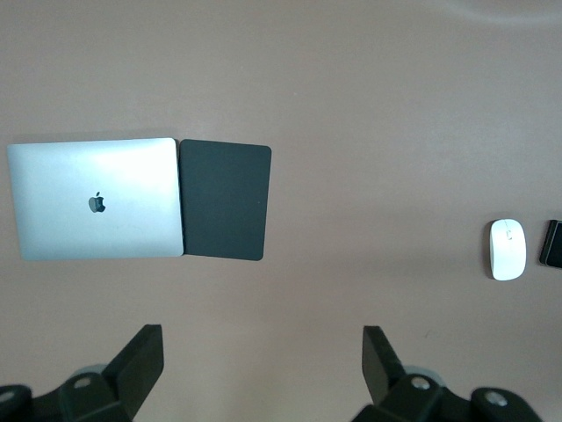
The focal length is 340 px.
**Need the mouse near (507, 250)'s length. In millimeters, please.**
111 millimeters

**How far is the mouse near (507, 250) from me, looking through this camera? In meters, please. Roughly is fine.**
0.60 meters

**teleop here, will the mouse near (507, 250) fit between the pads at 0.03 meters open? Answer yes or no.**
no

